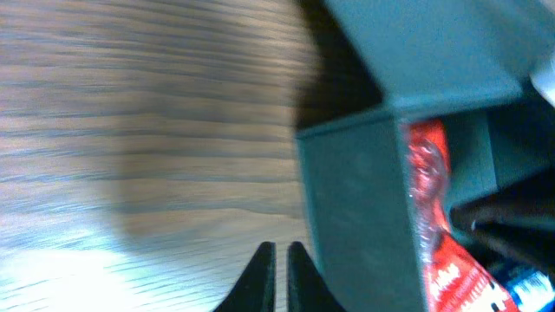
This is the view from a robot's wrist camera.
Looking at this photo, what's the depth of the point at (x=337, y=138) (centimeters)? Close to 13.9 centimeters.
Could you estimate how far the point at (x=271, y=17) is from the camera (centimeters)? About 17.4 centimeters from the camera.
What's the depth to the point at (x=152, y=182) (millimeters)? Its depth is about 143 millimeters.
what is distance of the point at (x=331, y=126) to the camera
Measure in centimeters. Approximately 14.1 centimeters.
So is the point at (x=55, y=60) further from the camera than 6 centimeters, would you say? Yes.
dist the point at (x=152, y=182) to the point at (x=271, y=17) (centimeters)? About 12.0 centimeters, straight-line.
